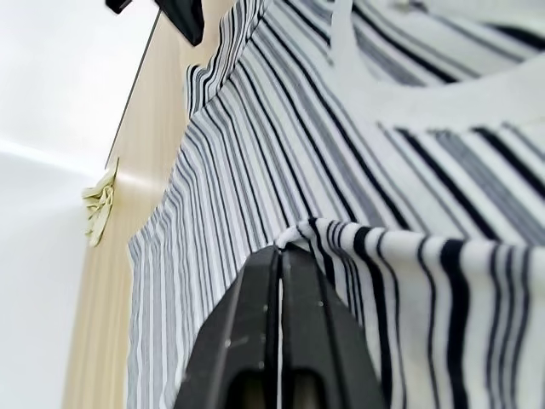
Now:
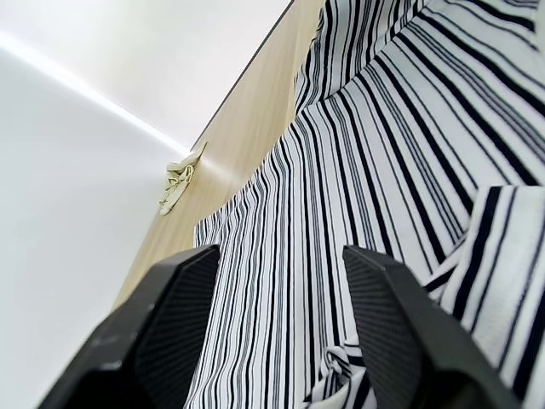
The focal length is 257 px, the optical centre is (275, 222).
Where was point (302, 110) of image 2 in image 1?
[191, 117]
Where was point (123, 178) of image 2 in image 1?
[35, 219]
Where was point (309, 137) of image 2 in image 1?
[203, 143]
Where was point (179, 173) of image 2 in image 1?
[97, 197]
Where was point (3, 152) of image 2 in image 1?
out of view
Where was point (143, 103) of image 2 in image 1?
[34, 132]
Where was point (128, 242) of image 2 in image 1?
[63, 285]
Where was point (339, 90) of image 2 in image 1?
[219, 92]
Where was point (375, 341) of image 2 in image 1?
on the gripper
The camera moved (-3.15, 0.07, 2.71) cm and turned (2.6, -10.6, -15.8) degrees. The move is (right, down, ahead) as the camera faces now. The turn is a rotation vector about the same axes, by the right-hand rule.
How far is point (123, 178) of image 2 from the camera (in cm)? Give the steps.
Match in image 1: (35, 219)
Lens distortion: small
With the camera's turn undone = (35, 219) rotated by (-2.6, 10.6, 15.8) degrees = (119, 180)
Shift in x = 119 - 123 = -4 px, too small to triangulate
Depth by eye ≈ 80.4 cm
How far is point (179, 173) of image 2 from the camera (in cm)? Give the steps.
Match in image 1: (97, 197)
Lens distortion: small
With the camera's turn undone = (97, 197) rotated by (-2.6, 10.6, 15.8) degrees = (171, 174)
Shift in x = 171 - 179 = -8 px, too small to triangulate
Depth by eye ≈ 71.6 cm
